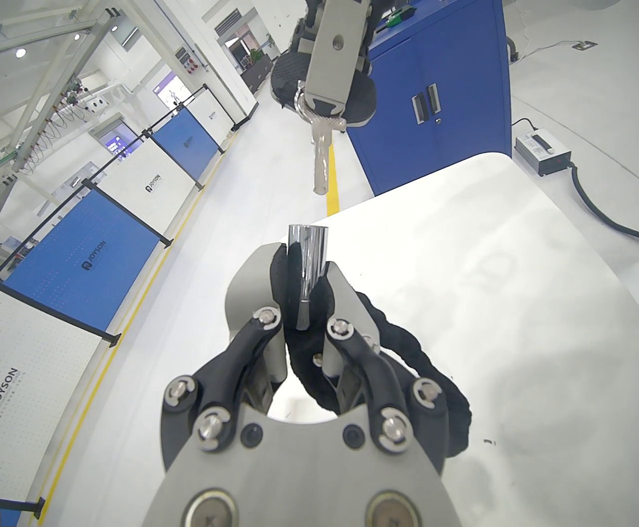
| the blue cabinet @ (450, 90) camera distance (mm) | 854 |
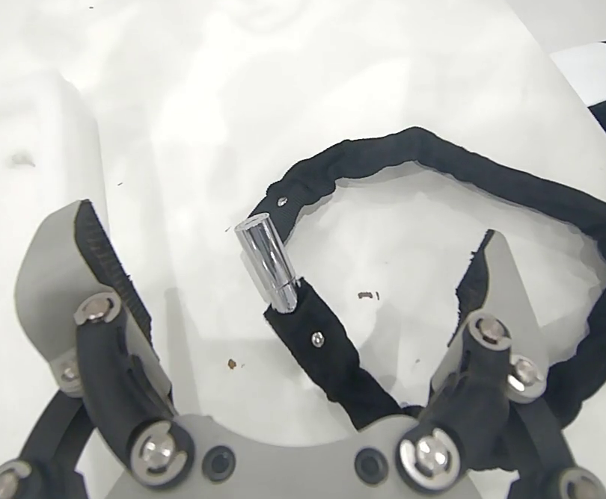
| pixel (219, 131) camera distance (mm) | 240 |
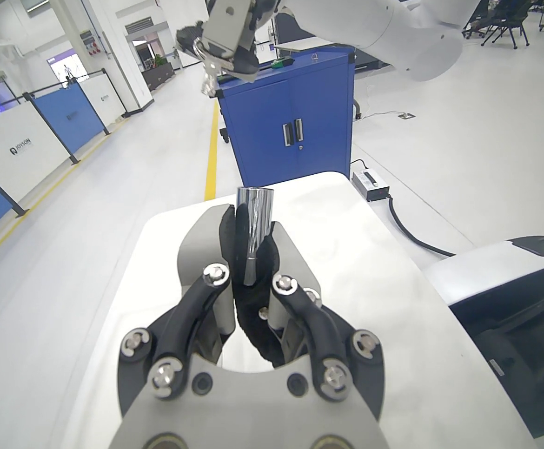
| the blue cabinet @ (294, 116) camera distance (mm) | 1072 |
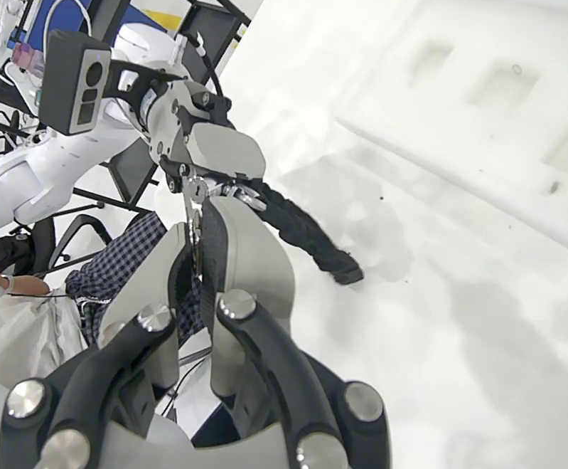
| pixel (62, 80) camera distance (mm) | 201 |
